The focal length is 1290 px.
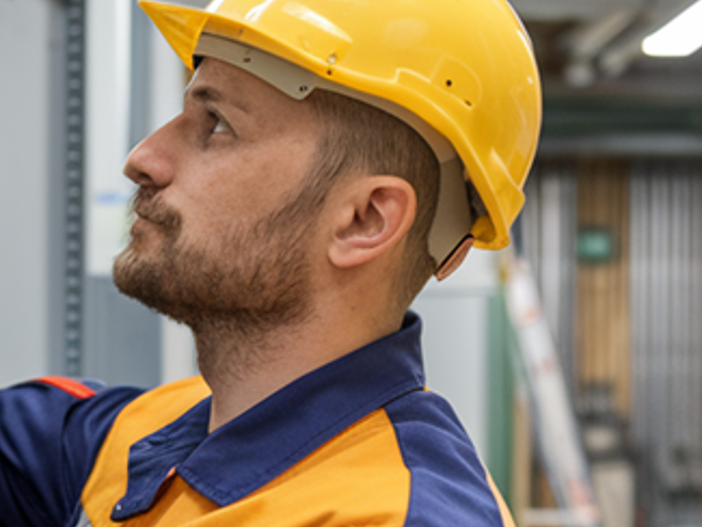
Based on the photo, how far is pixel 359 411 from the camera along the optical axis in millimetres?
1066

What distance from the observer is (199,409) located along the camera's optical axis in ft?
3.96

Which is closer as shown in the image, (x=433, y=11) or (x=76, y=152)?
(x=433, y=11)

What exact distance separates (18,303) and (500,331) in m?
3.30

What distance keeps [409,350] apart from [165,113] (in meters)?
2.76

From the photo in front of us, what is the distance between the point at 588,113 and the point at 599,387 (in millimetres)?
1471

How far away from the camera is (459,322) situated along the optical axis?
4.01m

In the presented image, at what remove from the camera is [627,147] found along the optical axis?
711 cm

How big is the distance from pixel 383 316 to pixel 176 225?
0.20 metres

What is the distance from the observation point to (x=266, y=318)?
3.70ft

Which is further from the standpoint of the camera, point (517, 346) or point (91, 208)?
point (517, 346)

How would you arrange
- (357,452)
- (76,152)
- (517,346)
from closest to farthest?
(357,452)
(76,152)
(517,346)

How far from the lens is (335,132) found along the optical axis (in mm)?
1133

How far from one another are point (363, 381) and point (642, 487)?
6.55 metres

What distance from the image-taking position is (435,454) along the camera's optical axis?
41.2 inches

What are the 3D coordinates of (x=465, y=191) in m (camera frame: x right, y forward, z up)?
(0.10, 1.23, 0.06)

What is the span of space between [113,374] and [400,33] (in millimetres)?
1219

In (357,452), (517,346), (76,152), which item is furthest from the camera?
(517,346)

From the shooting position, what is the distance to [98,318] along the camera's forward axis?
211cm

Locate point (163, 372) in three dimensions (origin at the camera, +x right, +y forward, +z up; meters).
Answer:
(-0.37, 2.55, -0.22)

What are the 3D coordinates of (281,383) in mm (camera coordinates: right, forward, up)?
(-61, 1142, -105)

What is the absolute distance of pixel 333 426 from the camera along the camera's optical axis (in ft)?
3.46

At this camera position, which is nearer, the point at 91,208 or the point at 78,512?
the point at 78,512
